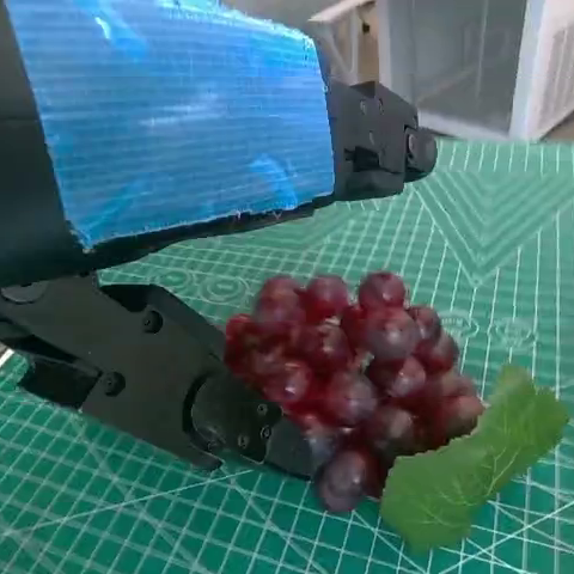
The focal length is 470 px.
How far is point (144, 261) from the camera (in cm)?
27.9
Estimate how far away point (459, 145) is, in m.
0.328
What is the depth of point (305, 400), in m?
0.147
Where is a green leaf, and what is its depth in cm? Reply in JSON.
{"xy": [434, 493], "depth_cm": 13.0}
